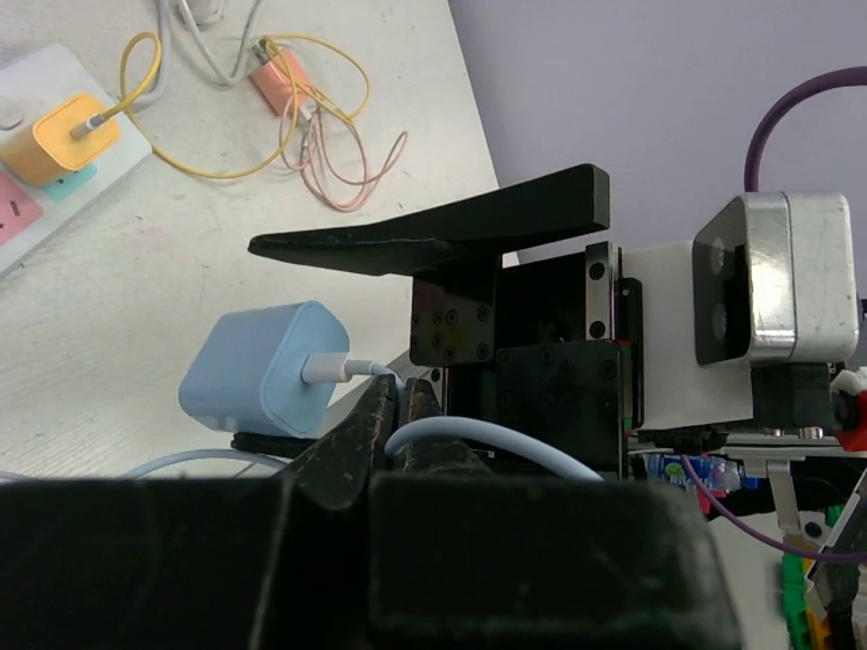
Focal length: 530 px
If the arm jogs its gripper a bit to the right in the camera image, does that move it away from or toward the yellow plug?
away from
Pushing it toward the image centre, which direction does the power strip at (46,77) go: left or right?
right
